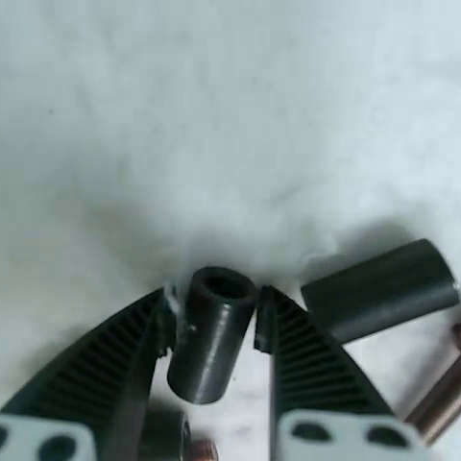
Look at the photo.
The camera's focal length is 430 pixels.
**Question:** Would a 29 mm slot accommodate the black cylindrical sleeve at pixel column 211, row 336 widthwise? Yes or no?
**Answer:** Yes

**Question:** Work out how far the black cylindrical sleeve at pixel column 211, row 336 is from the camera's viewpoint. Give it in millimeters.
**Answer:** It's 113 mm away.

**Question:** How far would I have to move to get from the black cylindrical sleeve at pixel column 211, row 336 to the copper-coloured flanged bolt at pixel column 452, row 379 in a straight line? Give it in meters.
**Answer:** Best guess: 0.069 m.

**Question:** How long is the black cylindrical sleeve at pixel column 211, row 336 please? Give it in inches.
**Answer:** 1.5 in.

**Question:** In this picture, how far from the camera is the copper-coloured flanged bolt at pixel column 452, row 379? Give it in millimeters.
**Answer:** Somewhere near 121 mm.

